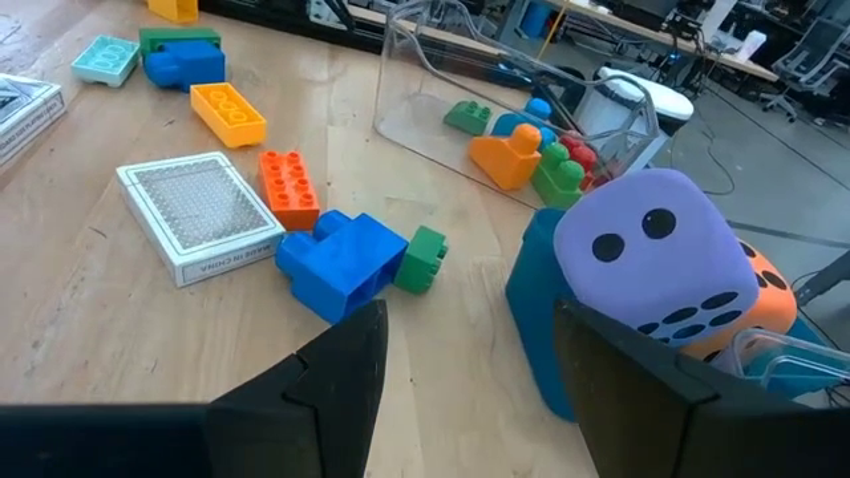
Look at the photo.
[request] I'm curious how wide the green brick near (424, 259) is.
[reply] Best guess: 23 mm.
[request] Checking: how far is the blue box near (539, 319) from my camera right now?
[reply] It's 258 mm away.
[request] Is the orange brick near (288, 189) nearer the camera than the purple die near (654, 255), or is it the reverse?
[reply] Going with the purple die.
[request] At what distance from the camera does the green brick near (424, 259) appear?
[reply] 270 mm.
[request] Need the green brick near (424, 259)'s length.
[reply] 44 mm.
